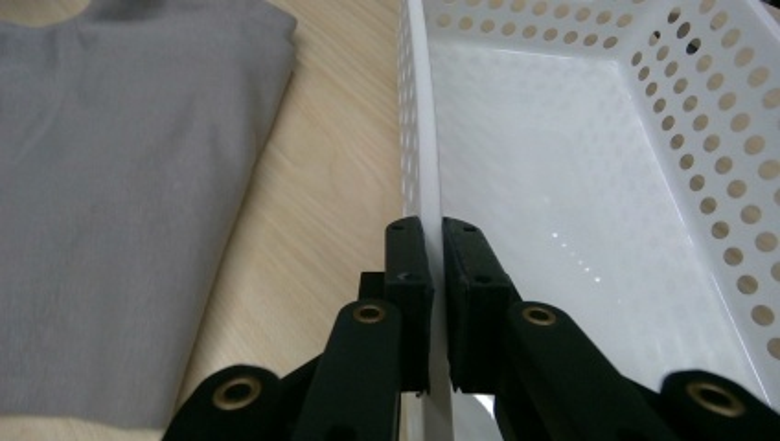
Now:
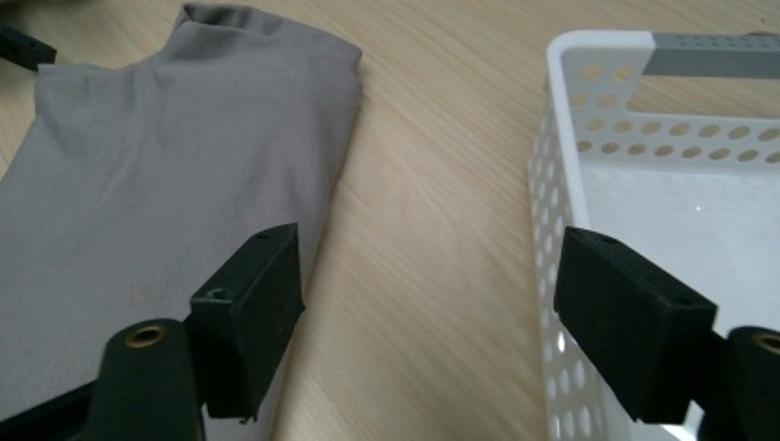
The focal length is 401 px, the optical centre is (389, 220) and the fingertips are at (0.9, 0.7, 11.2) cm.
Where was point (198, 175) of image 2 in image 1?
[118, 130]
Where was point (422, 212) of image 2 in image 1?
[349, 171]
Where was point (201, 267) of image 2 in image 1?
[115, 214]
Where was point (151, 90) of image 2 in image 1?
[74, 49]
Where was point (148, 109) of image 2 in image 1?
[70, 67]
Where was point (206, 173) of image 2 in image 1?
[127, 128]
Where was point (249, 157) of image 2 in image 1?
[172, 113]
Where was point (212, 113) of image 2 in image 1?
[136, 71]
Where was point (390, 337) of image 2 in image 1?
[310, 285]
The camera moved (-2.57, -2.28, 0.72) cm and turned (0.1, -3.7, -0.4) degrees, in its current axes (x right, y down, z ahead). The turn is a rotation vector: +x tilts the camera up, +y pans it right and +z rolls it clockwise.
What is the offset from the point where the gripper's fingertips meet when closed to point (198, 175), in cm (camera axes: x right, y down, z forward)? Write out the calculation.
In image 1: (118, 130)
Lens distortion: small
With the camera's turn undone = (118, 130) rotated by (-0.1, 3.7, 0.4) degrees = (155, 133)
Disparity in x = 155 - 198 = -43 px
Pixels from centre = 155 - 389 = -234 px
Depth = (focal length · move right - pixels from centre · move ahead) / disparity = (401 · (-2.57) - (-234) · 0.72) / (-43) = (-1030.57 - (-168.48)) / (-43) = -862.09 / (-43) = 20.0 cm
Right of the camera = (x - centre x) · depth / focal length = (198 - 389) · 20.0 / 401 = -9.5 cm
Down from the camera = (y - centre y) · depth / focal length = (175 - 220) · 20.0 / 401 = -2.2 cm
Offset = (right, down, depth) - fingertips = (-9.5, -2.2, 20.0) - (0.9, 0.7, 11.2) = (-10.4, -2.9, 8.8) cm
If I closed now, would that point be between the fingertips? no
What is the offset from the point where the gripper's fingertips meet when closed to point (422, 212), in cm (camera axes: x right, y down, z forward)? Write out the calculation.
In image 1: (349, 171)
Lens distortion: small
With the camera's turn undone = (349, 171) rotated by (-0.1, 3.7, 0.4) degrees = (375, 172)
Disparity in x = 375 - 422 = -47 px
Pixels from centre = 375 - 389 = -14 px
Depth = (focal length · move right - pixels from centre · move ahead) / disparity = (401 · (-2.57) - (-14) · 0.72) / (-47) = (-1030.57 - (-10.08)) / (-47) = -1020.49 / (-47) = 21.7 cm
Right of the camera = (x - centre x) · depth / focal length = (422 - 389) · 21.7 / 401 = 1.8 cm
Down from the camera = (y - centre y) · depth / focal length = (212 - 220) · 21.7 / 401 = -0.4 cm
Offset = (right, down, depth) - fingertips = (1.8, -0.4, 21.7) - (0.9, 0.7, 11.2) = (0.9, -1.1, 10.5) cm
If I closed now, would that point be between the fingertips? no
